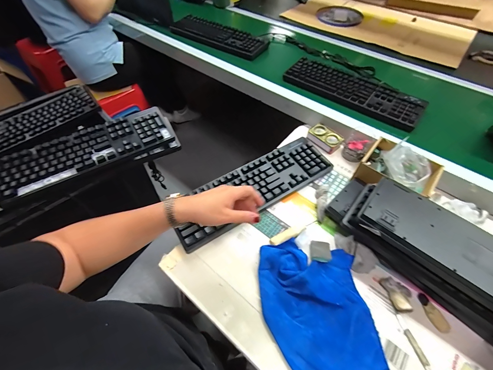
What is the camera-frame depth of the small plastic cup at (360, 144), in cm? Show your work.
Edges: (365, 134), (346, 159)
Real span across the line of sight: about 9.0 cm
Apparent span = sqrt((365 - 346)^2 + (159 - 134)^2) = 31 px
Focal length: about 230 px
Depth = focal length * real span / apparent span = 230 * 9.0 / 31 = 66.8 cm
